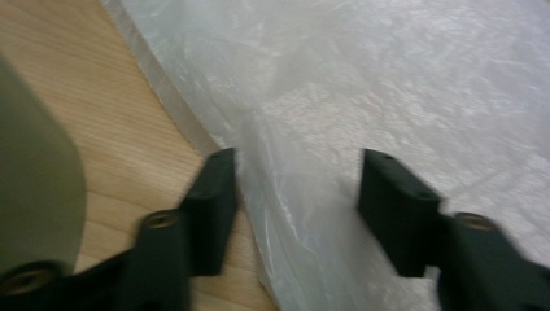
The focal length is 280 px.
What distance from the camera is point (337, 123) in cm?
12.1

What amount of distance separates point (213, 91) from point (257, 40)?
0.04m

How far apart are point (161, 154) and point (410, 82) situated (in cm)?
12.8

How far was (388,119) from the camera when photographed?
137 millimetres

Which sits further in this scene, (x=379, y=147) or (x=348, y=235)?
(x=379, y=147)

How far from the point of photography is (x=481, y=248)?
6.1 centimetres

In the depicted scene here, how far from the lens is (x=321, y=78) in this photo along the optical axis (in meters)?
0.14

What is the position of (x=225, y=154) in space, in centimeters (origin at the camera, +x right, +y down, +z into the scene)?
(-1.6, 0.0, 8.9)

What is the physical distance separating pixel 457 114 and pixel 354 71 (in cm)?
5.6

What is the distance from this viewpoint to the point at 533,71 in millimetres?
150

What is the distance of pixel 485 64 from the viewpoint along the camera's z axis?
153 mm

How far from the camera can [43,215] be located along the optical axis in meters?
0.08

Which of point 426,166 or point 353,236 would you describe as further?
point 426,166

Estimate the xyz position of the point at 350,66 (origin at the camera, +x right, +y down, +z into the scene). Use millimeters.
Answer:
(41, -47, 149)

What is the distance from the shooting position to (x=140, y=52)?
0.14 metres

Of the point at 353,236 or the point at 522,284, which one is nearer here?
the point at 522,284

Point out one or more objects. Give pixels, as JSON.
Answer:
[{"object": "bin", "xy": [33, 180]}]

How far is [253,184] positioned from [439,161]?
3.62 inches
